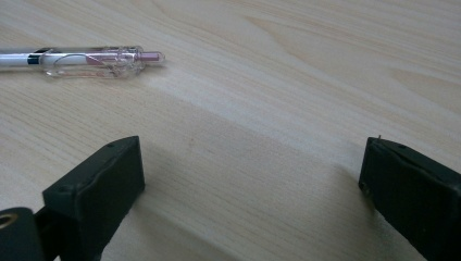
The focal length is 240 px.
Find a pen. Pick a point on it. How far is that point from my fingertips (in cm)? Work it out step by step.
Where the fingertips would meet: at (248, 144), depth ~ 11.2 cm
Pen: at (109, 62), depth ~ 11.8 cm
Ahead = object depth - fingertip depth = 11.8 - 11.2 = 0.6 cm
Right of the fingertips ~ -6.9 cm
Down from the fingertips ~ -4.1 cm
Straight-line distance = sqrt(ahead**2 + right**2 + down**2) = sqrt(0.6**2 + (-6.9)**2 + (-4.1)**2) = 8.0 cm
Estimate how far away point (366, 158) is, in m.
0.081
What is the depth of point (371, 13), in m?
0.147
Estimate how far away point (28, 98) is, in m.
0.118
